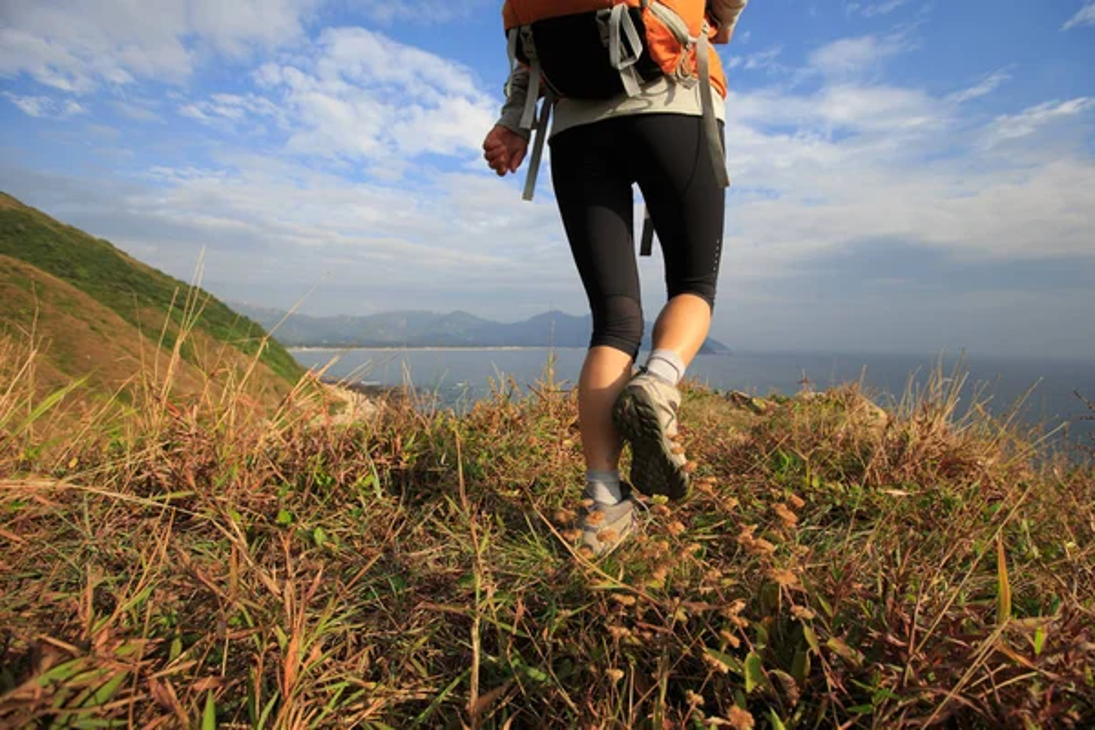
How far does the camera sit from the black capri leggings located at (612, 212)? Report lengths in centimetres. Roughly is fine. Say it as you would aloud. One hundred thirty-four centimetres
Between the black capri leggings located at (612, 212) and the hiking boot located at (652, 435), how far is it? Report lengths in centimetres. Roughly is fine. Say it as you would aloud. Fifty-one centimetres
Check whether the distance from the camera to the hiking boot located at (652, 435) exceeds 50 centimetres. Return a boolean. True
Q: distance between the spot at pixel (581, 216) and the gray top located at (606, 106)? Report lengths in centimetres. Roughly is fine. Say it as you would aloud. Twenty-two centimetres
Is the gray top located at (606, 106) more distant from the camera than 200 centimetres? Return a boolean. False
Need to know if the spot at pixel (676, 165) is further from the camera than the spot at pixel (561, 590). Return a boolean. True
